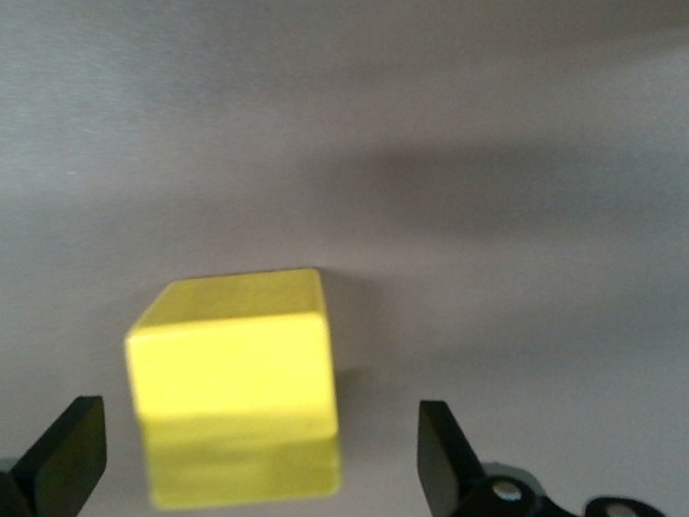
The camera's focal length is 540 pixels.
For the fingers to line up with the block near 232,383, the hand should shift 0.006 m to the left.
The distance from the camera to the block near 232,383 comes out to 0.130 m.
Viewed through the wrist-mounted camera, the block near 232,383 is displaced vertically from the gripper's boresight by 0.024 m up.
